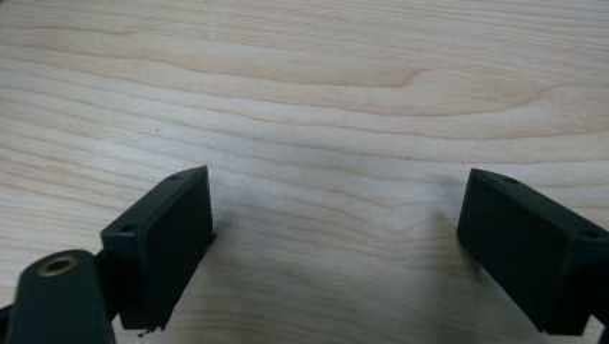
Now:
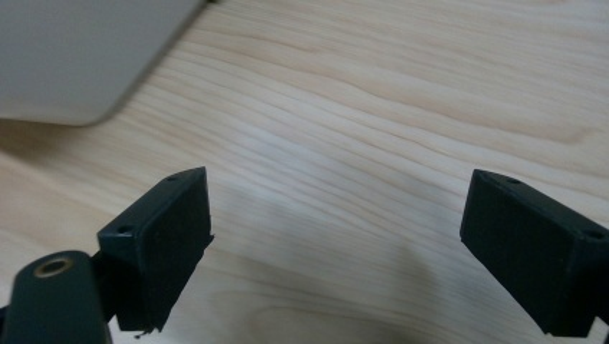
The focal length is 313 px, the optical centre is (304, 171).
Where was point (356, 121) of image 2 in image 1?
[170, 101]
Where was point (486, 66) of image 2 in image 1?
[315, 21]
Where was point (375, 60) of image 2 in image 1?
[196, 33]
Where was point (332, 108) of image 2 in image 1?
[143, 91]
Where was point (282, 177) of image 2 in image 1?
[78, 179]
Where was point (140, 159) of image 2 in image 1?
out of view
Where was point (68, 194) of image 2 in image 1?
out of view
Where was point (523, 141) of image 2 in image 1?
[351, 91]
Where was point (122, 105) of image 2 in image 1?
out of view
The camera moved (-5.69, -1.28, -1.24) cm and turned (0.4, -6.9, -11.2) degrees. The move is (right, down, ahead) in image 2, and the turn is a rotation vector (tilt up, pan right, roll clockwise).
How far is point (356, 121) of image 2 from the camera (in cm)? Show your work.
Match in image 1: (170, 101)
Lens distortion: small
With the camera's turn undone = (170, 101) rotated by (-0.4, 6.9, 11.2) degrees = (228, 86)
Shift in x = 228 - 356 = -128 px
Pixels from centre = 228 - 304 = -76 px
Depth = (focal length × move right - pixels from centre × move ahead) / shift = (313 × (-5.69) - (-76) × (-1.24)) / (-128) = (-1780.97 - 94.24) / (-128) = -1875.21 / (-128) = 14.7 cm
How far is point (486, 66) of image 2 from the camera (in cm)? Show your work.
Match in image 1: (315, 21)
Lens distortion: small
With the camera's turn undone = (315, 21) rotated by (-0.4, 6.9, 11.2) degrees = (382, 30)
Shift in x = 382 - 486 = -104 px
Pixels from centre = 382 - 304 = 78 px
Depth = (focal length × move right - pixels from centre × move ahead) / shift = (313 × (-5.69) - 78 × (-1.24)) / (-104) = (-1780.97 - (-96.72)) / (-104) = -1684.25 / (-104) = 16.2 cm
